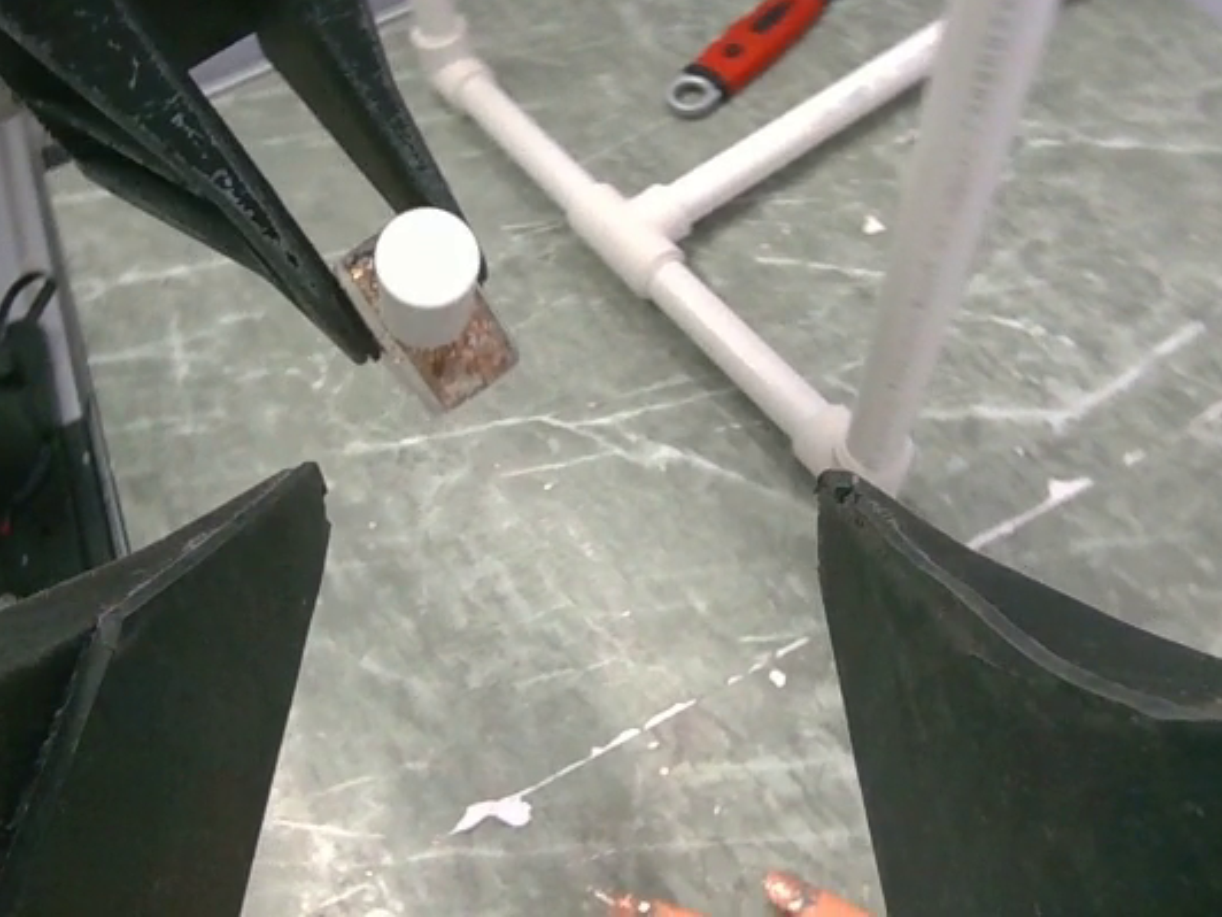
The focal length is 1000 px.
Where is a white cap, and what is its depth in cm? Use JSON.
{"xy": [423, 249], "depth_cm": 14.8}
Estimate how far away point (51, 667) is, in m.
0.078
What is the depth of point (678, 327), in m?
0.540
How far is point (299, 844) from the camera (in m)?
0.422
